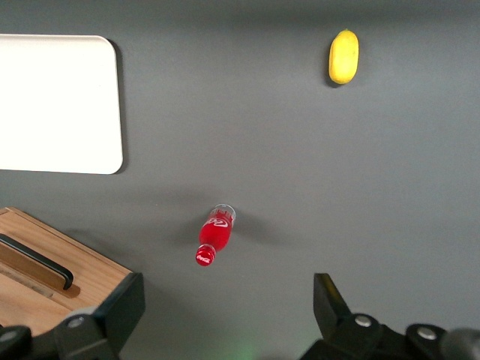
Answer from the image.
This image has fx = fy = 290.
Question: For my lab report, what is the width of the yellow lemon? (Unit: centimeters) Digits only.
Answer: 5.0

Question: What is the real-world size of the yellow lemon at its longest? (Unit: centimeters) Digits only.
Answer: 9.2

Question: Say the depth of the yellow lemon. (Unit: centimeters) Digits only.
Answer: 48.7

Question: What's the z-distance of the cabinet from the camera? (Unit: centimeters) Digits only.
Answer: 58.4

Question: Which is farther away in this picture, the cream tray or the red cola bottle?
Answer: cream tray

